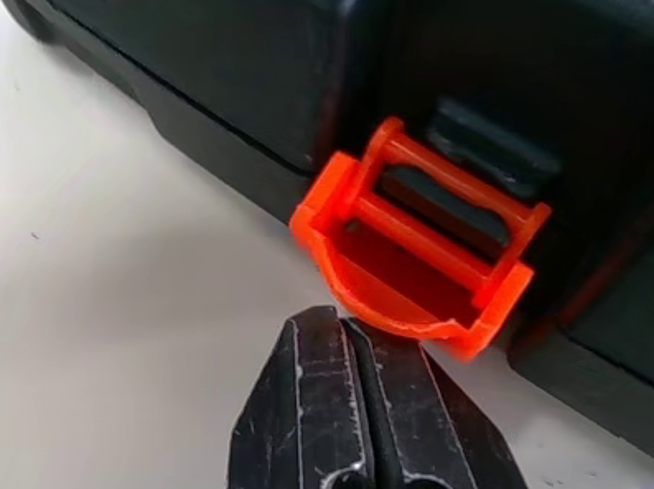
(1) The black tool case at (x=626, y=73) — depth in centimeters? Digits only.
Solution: 6.4
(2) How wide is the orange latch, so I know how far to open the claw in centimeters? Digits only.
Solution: 2.8
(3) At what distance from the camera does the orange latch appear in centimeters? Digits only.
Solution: 7.9
